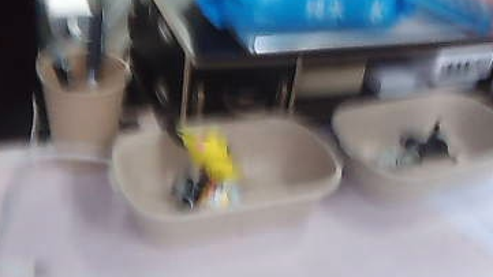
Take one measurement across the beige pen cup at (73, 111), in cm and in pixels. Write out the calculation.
Real size: about 8.3 cm
Edges: (67, 144), (86, 54)
Apparent size = sqrt((86 - 67)^2 + (144 - 54)^2) = 92 px
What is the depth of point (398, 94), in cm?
63.8
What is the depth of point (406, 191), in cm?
56.6
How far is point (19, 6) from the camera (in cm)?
49.2
